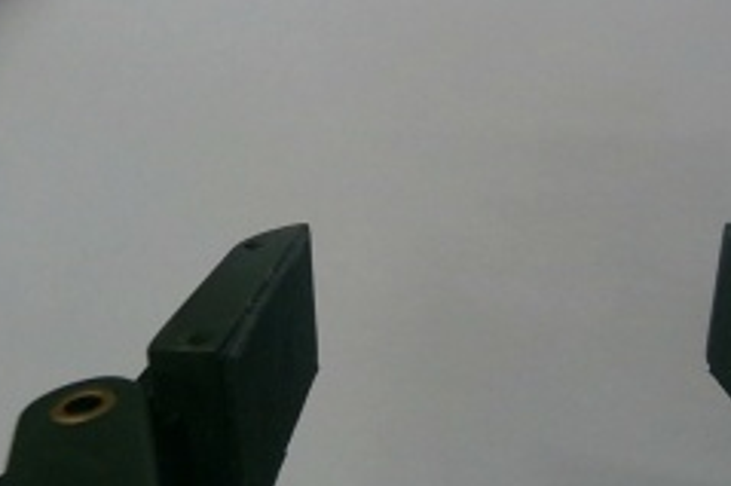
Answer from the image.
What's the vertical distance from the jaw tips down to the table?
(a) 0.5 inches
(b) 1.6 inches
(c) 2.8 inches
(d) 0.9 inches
(c) 2.8 inches
